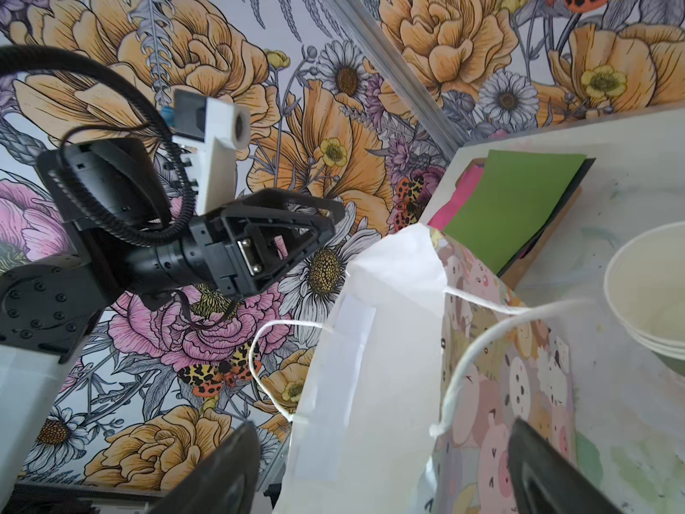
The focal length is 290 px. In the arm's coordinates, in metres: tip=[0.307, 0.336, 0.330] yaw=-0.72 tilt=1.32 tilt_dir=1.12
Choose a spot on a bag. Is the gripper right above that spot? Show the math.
Bag: pixel (363, 386)
Spot straight below the gripper: (628, 507)
Offset right in the image ≈ -0.129 m
Offset up in the image ≈ 0.081 m
Image right, in the arm's axes = (cos(yaw), sin(yaw)) = (cos(-0.72), sin(-0.72)) = (0.752, -0.659)
Image up, in the arm's axes = (-sin(yaw), cos(yaw)) = (0.659, 0.752)
Move = offset right · image right + offset up · image up = -0.129 · (0.752, -0.659) + 0.081 · (0.659, 0.752) = (-0.044, 0.146) m
New position = tip + move = (0.307, 0.336) + (-0.044, 0.146) = (0.263, 0.482) m
Distance to move = √((-0.044)² + 0.146²) = 0.152 m
Lined up (within 0.02 m)? 0.152 ≥ 0.02, so no
